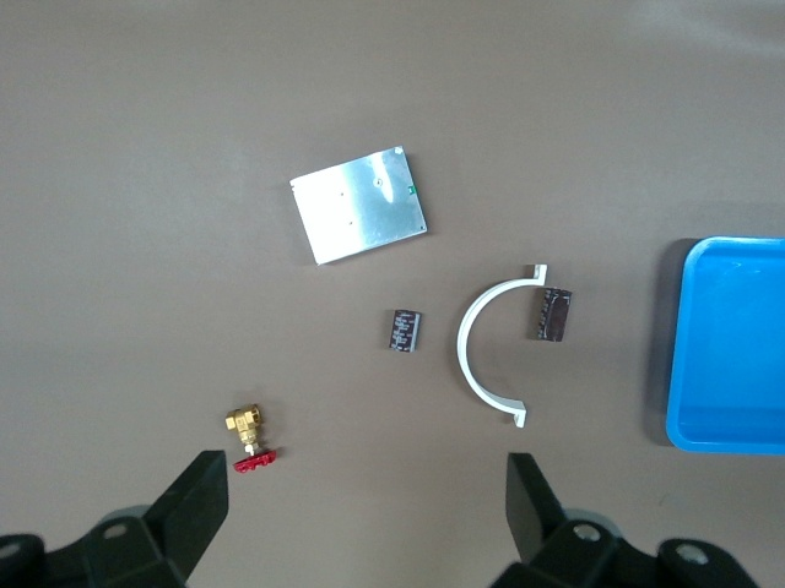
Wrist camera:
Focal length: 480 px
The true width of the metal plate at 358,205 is 13.0 cm.
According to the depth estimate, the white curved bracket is 57.4 cm from the camera.
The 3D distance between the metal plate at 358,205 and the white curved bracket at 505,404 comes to 29.4 cm.
